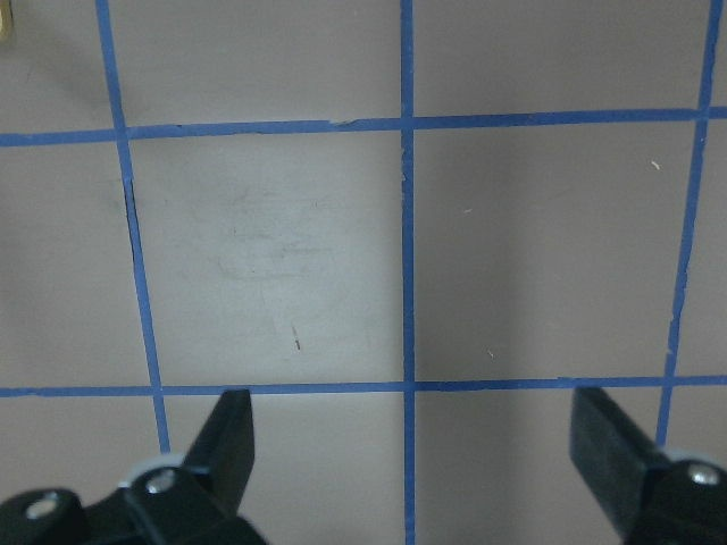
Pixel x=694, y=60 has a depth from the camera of 419 millimetres.
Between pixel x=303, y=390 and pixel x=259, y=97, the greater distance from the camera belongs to pixel x=303, y=390.
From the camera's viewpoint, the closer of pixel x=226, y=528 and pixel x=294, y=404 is pixel x=226, y=528.
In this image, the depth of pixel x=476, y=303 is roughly 475 millimetres.
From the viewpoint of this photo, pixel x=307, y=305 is 478 millimetres away.
